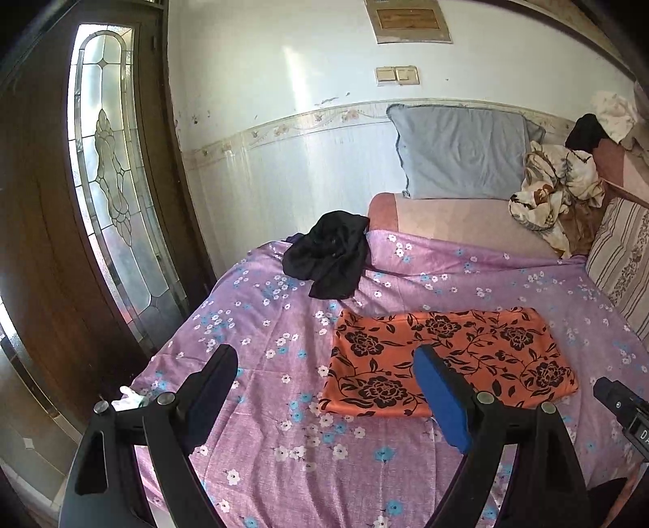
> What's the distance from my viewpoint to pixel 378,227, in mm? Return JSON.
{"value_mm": 777}
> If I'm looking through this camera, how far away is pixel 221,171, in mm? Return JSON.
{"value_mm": 1052}
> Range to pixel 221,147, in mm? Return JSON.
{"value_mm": 990}
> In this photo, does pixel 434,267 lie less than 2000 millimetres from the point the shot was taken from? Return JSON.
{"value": true}
